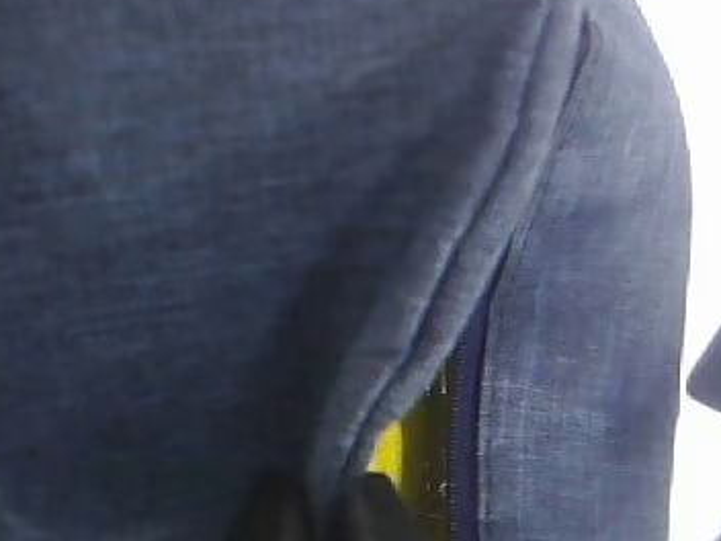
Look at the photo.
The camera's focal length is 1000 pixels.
Is the gap between the camera and pixel <62, 507> smaller than 25 cm?
=> yes
Is the gap between the camera and pixel <54, 248> smaller than 7.6 cm?
=> no
Is the gap between the camera and pixel <3, 158> smaller than 5 cm?
=> no
Is the gap between the camera and pixel <207, 398> smaller than 20 cm?
=> yes
Is the gap between the camera and pixel <281, 76> smaller than 19 cm?
=> yes
Is the gap between the camera and pixel <281, 316> smaller than 20 cm?
=> yes
the depth at pixel <173, 248> in cm?
=> 11.1 cm
How far is pixel <207, 398> away from pixel <281, 76> in cm?
=> 3.8 cm
